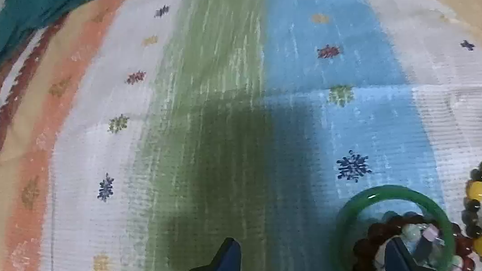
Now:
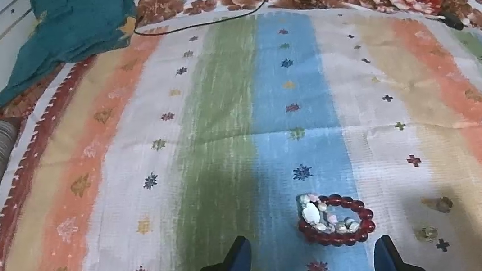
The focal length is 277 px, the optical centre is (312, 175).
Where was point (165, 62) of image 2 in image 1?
[142, 4]
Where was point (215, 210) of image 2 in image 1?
[204, 241]
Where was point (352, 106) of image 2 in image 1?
[421, 52]
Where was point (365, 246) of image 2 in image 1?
out of view
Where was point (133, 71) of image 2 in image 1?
[102, 22]
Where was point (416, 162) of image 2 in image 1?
out of view
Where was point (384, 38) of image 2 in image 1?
out of view
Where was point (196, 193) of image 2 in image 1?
[171, 210]
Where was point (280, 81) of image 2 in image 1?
[306, 13]
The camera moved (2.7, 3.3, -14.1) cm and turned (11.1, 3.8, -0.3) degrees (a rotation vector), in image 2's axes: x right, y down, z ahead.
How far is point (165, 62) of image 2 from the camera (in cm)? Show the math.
Same point in image 1: (142, 4)
Lens distortion: too large to triangulate
Depth ~ 44.0 cm
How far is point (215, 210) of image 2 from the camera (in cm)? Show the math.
Same point in image 1: (204, 241)
Lens distortion: too large to triangulate
Depth ~ 28.4 cm
